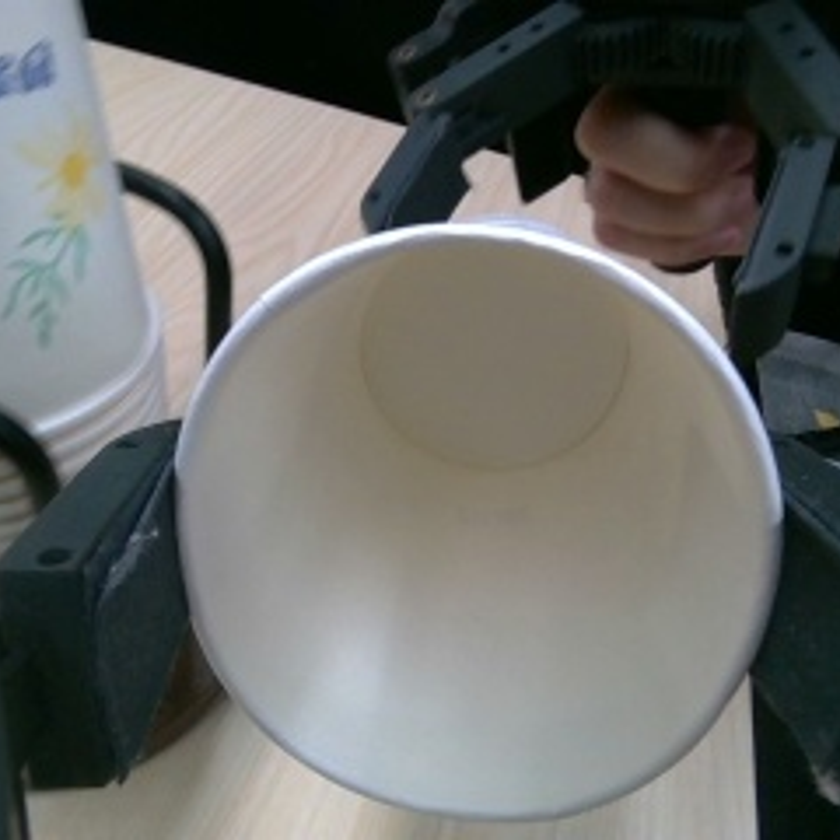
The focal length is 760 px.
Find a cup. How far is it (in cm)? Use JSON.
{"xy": [481, 502], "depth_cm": 13.4}
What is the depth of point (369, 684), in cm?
9.8
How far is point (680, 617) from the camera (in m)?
0.086
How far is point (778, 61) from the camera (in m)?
0.159
